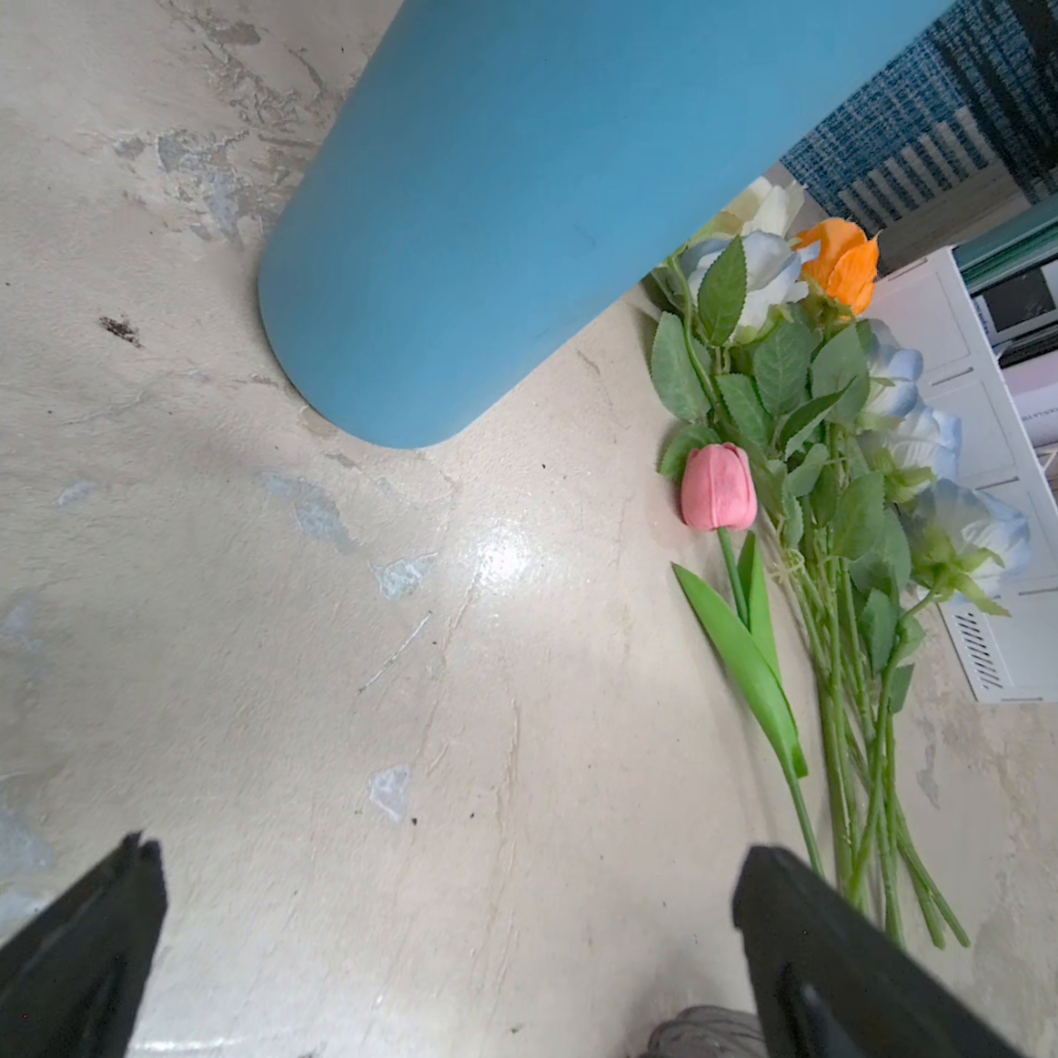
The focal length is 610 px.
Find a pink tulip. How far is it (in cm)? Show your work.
Location: (715, 485)
Edges: (719, 444), (719, 529)
Apparent span = 529 - 444 = 85 px
Actual span: about 4.1 cm
Distance = focal length * actual span / apparent span = 610 * 4.1 / 85 = 29.4 cm
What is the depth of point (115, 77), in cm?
21.1
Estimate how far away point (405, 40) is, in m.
0.138
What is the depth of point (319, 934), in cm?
18.4
